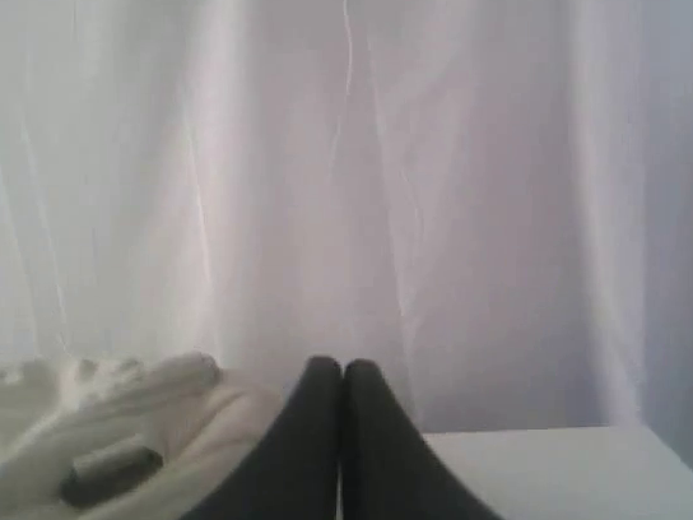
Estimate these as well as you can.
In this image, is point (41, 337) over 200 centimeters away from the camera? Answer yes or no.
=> No
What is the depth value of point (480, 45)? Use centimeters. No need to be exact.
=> 77
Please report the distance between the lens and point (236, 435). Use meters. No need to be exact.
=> 0.36
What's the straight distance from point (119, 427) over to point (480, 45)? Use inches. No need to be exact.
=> 24
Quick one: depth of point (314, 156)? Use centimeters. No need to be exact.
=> 81
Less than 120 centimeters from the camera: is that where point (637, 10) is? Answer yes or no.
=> Yes
